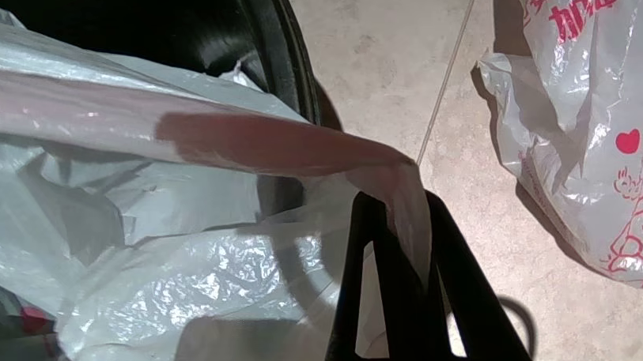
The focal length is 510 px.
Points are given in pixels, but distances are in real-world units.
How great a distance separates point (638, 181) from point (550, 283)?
0.422ft

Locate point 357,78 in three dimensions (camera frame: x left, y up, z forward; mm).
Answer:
(-28, 79, 408)

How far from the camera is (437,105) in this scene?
0.41 meters

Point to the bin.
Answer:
(185, 21)

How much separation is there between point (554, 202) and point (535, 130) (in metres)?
0.07

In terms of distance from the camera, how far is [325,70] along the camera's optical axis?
0.41m

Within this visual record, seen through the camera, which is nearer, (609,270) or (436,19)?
(609,270)

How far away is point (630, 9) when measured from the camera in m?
0.29

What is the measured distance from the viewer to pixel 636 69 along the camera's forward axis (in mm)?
282

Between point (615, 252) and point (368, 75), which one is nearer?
point (615, 252)

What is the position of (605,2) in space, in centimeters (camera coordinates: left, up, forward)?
(-16.3, 10.2, 28.8)

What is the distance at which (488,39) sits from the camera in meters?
0.40

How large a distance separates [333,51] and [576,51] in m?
0.18

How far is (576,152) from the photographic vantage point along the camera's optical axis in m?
0.29

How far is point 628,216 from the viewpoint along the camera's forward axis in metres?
0.29

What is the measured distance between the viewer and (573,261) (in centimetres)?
38.6

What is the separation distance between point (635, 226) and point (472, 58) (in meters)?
0.18
